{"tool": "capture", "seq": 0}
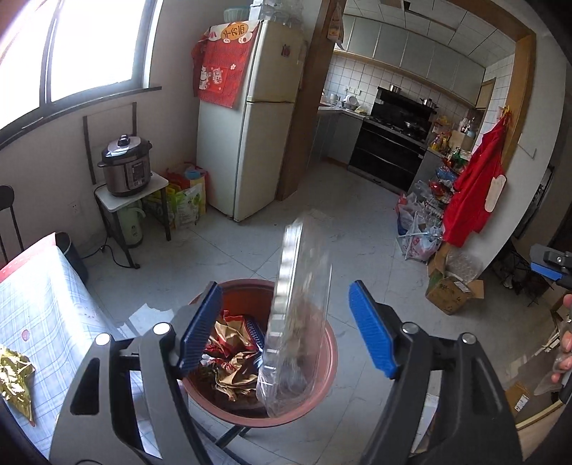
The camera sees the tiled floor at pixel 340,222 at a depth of 187 cm.
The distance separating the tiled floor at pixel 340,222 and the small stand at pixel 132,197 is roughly 157 cm.
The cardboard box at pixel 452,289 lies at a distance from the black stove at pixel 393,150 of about 192 cm.
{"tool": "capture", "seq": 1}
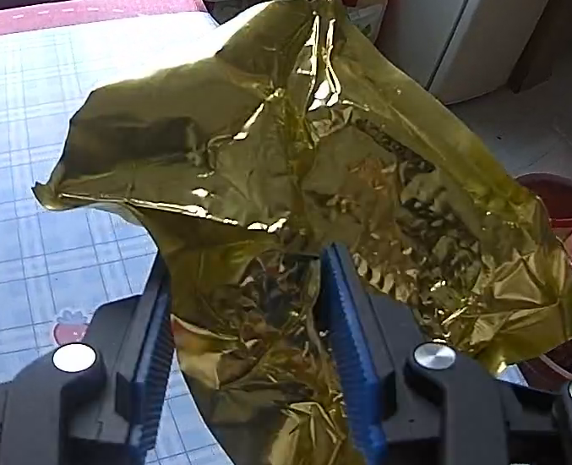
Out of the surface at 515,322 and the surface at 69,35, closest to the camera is the surface at 515,322.
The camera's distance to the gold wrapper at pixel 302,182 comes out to 11 cm.
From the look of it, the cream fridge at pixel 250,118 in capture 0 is 110 cm from the camera.
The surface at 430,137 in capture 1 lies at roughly 13 cm from the camera.
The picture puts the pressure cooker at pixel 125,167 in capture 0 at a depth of 79 cm.
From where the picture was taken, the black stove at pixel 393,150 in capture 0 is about 245 cm away.
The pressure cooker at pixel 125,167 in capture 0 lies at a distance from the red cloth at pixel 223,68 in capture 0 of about 78 cm.
